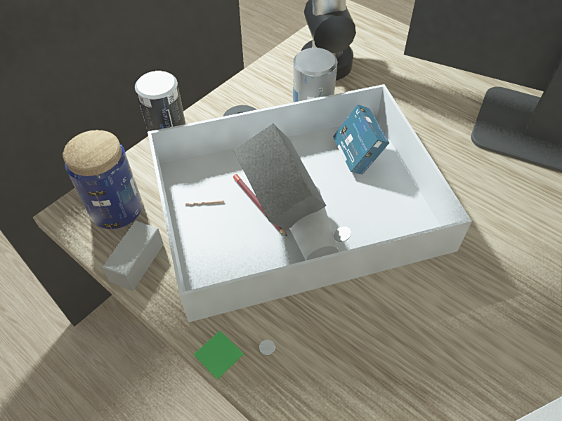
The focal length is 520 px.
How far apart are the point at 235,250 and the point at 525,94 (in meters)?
0.618

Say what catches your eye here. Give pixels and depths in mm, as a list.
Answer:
- can [159,100]: 799 mm
- tile [218,354]: 666 mm
- box [360,139]: 825 mm
- coin [342,234]: 721 mm

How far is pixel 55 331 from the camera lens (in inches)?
64.66

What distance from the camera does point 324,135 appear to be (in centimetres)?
90.6

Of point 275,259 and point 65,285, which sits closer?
point 275,259

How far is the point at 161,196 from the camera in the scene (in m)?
0.732

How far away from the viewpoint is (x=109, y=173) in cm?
70.1

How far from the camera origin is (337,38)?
3.054 ft

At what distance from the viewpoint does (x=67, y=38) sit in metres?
1.096

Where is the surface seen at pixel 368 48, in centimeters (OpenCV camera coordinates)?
(17.9, -33.2, 106.3)

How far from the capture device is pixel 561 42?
0.779 m

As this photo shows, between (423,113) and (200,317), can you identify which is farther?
(423,113)

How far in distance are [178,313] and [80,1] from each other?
73.7cm

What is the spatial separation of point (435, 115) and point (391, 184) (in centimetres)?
19.4

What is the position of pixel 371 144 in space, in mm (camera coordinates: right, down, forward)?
(141, -102, 802)

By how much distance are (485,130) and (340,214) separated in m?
0.319

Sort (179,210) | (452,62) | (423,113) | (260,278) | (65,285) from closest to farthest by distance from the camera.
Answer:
(260,278), (179,210), (452,62), (423,113), (65,285)

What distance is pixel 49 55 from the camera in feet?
3.557
